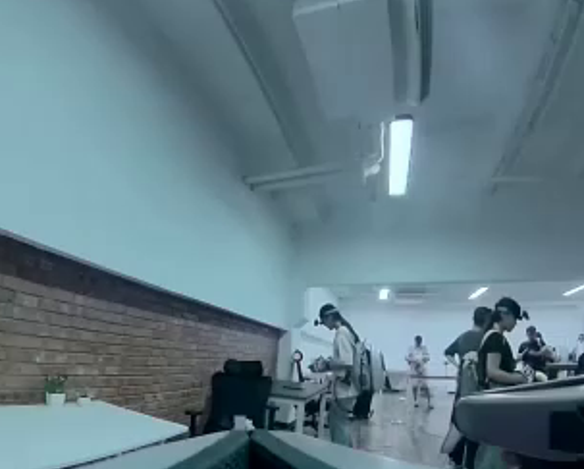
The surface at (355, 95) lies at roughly 198 centimetres from the camera.
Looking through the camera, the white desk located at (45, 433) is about 57 centimetres away.
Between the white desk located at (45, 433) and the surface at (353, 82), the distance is 240 centimetres.
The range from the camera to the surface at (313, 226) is 442 centimetres.
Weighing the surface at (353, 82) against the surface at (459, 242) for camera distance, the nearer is the surface at (353, 82).
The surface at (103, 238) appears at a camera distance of 123 centimetres.
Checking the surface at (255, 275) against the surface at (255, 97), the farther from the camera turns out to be the surface at (255, 275).
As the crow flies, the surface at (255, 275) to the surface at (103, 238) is 189 centimetres.
